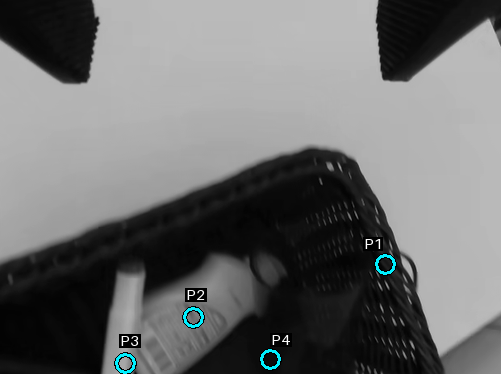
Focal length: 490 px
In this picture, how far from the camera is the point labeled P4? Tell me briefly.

0.335 metres.

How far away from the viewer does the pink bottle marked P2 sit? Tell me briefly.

It's roughly 0.294 metres from the lens.

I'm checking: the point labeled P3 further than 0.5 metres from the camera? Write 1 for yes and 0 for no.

0

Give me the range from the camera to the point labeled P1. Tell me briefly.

Looks like 0.300 metres.

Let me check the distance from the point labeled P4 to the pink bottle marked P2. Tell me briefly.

It's about 0.074 metres.

